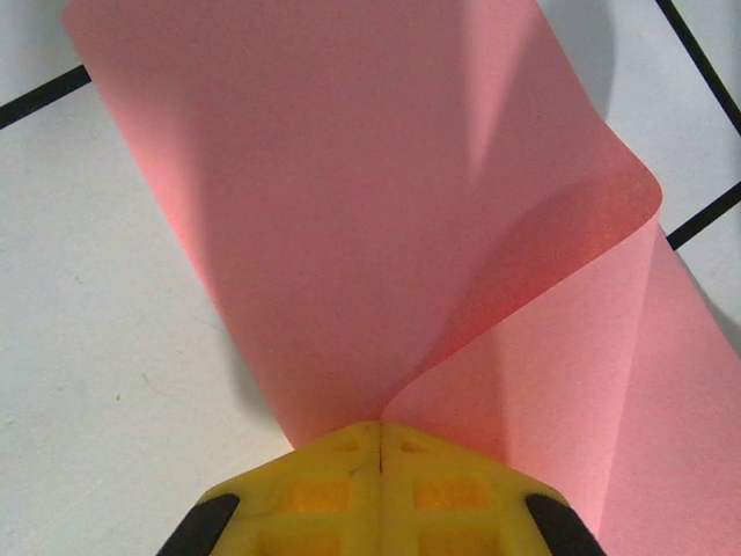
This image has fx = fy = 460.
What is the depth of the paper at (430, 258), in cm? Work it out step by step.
Real span ≈ 10.0 cm
Endpoints: (245, 360), (628, 151)
Span in the image = √((628 − 245)² + (360 − 151)²) = 436 px
Depth = focal length × real span ÷ span in the image = 460 × 10.0 ÷ 436 = 10.6 cm
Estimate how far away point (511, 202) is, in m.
0.103
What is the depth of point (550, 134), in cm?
10.6
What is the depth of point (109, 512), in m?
0.088
